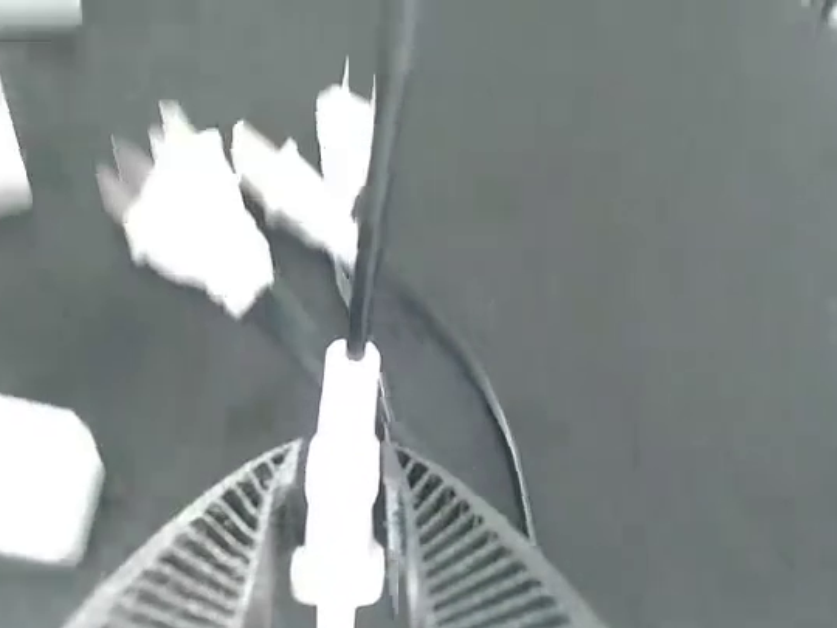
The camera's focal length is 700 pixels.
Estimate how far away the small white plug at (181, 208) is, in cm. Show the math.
True size ≈ 6.2 cm
Opposite edges: (152, 150), (234, 315)
Apparent size = √((234 - 152)² + (315 - 150)²) = 184 px
Distance = focal length · true size / apparent size = 700 · 6.2 / 184 = 23.6 cm
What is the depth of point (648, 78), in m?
0.320
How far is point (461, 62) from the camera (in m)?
0.288
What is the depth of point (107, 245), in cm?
22.1
